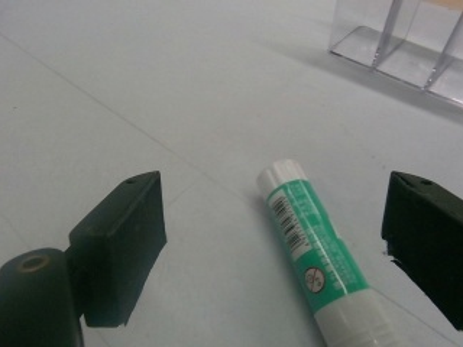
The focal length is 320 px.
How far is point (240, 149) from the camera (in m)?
0.200
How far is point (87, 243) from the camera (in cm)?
6.4
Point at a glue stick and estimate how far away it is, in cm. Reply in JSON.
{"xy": [342, 300], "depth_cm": 12.0}
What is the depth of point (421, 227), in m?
0.081
